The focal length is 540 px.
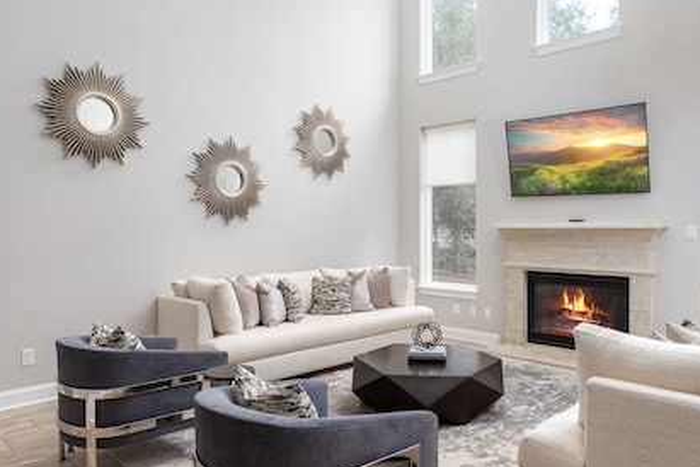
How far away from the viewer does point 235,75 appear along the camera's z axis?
5.65m

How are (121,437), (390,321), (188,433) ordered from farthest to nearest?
1. (390,321)
2. (188,433)
3. (121,437)

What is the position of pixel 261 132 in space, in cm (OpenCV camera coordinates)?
(-93, -108, 586)

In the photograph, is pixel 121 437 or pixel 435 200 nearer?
pixel 121 437

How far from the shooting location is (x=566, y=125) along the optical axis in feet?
18.0

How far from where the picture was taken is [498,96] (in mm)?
6146

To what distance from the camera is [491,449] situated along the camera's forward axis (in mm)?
3246

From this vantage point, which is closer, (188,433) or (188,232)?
(188,433)

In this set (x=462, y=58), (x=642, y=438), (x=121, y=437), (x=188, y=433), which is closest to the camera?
(x=642, y=438)

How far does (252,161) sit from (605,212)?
12.0ft

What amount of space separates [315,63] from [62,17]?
103 inches

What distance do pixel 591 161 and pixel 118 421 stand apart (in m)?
4.68

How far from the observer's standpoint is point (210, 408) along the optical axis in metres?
1.88

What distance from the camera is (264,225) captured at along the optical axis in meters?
5.90

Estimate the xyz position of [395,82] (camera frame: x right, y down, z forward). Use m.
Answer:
(0.63, -2.01, 7.22)

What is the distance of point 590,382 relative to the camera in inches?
80.0

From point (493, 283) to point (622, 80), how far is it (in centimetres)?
254

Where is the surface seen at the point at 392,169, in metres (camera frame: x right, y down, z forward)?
(0.58, -0.85, 7.17)

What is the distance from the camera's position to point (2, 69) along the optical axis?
14.1 ft

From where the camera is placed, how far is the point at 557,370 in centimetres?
491

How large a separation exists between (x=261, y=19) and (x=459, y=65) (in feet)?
7.87

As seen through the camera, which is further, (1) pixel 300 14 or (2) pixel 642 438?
(1) pixel 300 14

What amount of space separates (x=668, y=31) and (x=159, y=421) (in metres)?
5.24
